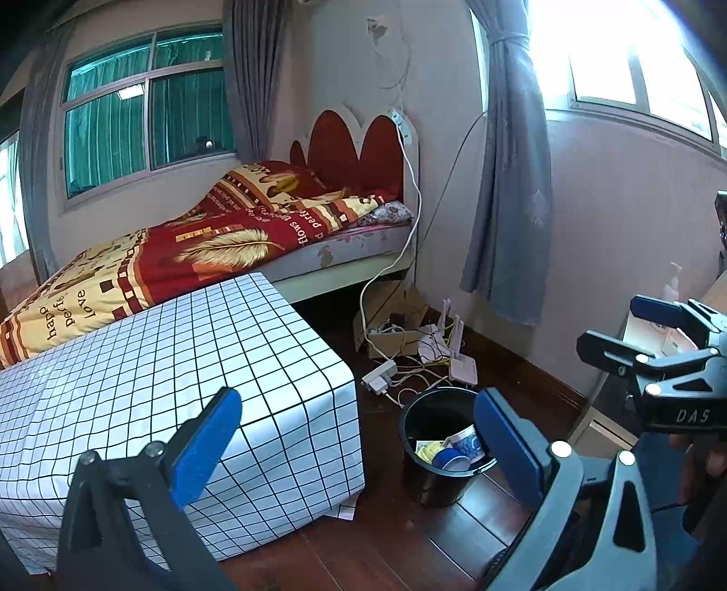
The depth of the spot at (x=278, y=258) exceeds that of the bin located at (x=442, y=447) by 0.28 meters.
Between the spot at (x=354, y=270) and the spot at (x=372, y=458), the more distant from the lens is the spot at (x=354, y=270).
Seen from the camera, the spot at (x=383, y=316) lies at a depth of 1.28 meters.
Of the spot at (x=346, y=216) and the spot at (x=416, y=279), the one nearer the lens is the spot at (x=346, y=216).
